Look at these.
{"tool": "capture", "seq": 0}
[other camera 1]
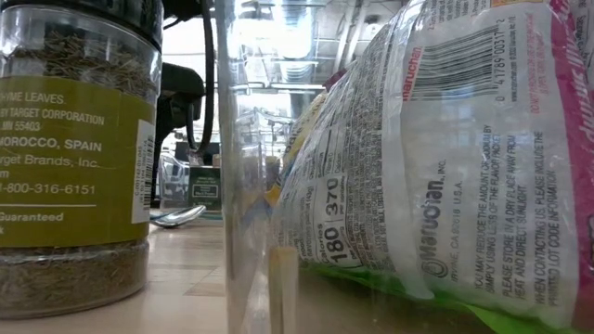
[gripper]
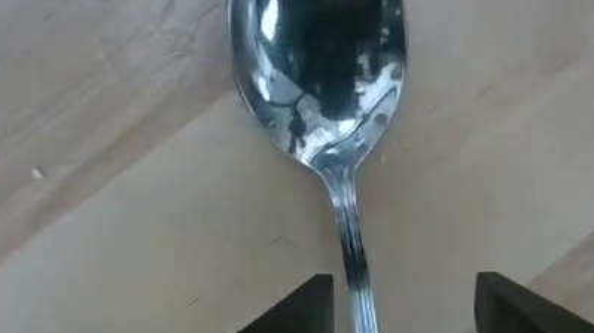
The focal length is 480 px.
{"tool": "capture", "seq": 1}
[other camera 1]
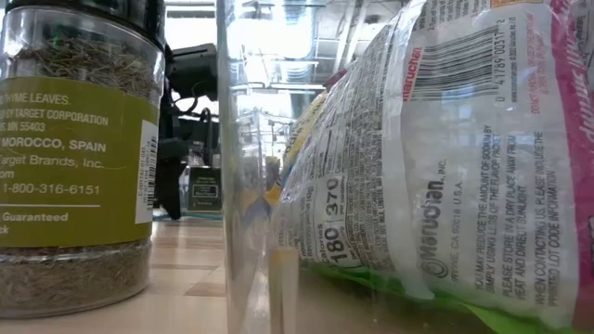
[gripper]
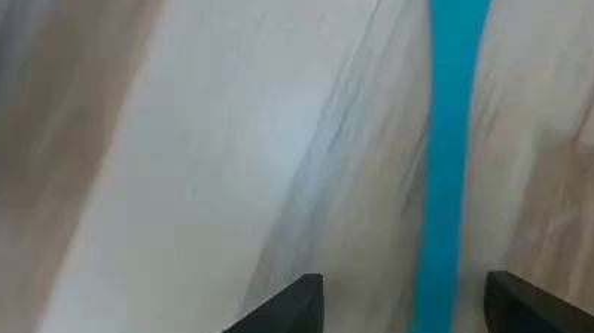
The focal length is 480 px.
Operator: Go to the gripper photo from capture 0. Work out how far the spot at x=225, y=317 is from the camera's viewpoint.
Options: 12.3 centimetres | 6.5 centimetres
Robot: 12.3 centimetres
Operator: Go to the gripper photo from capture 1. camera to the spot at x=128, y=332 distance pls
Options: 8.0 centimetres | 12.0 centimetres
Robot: 12.0 centimetres
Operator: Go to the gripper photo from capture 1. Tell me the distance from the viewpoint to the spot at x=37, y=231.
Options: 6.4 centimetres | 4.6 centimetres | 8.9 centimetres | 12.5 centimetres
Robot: 12.5 centimetres
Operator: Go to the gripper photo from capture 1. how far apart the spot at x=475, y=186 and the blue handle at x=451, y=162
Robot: 0.8 centimetres
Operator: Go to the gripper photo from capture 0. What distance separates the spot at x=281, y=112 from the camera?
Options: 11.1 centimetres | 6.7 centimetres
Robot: 11.1 centimetres
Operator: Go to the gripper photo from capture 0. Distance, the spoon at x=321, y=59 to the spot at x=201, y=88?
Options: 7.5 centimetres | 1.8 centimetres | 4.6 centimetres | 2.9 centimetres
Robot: 2.9 centimetres
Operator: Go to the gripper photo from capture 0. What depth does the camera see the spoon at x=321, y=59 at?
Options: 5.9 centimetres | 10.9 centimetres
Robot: 10.9 centimetres
